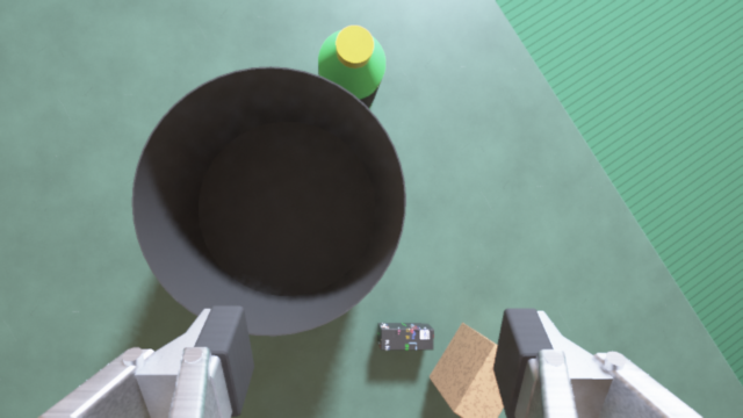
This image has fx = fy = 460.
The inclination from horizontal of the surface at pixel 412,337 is 0°.
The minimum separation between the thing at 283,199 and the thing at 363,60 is 11 mm.
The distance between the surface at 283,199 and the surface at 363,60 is 181 mm.
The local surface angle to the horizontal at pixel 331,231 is 0°.
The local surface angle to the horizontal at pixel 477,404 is 0°.
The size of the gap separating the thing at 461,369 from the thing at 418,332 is 21 mm.
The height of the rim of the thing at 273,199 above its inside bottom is 144 mm.
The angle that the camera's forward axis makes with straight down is 6°.
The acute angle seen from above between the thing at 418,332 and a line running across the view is 2°.
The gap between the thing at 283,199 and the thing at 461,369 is 125 mm.
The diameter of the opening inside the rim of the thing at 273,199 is 197 mm.
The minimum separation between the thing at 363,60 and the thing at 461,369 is 248 mm.
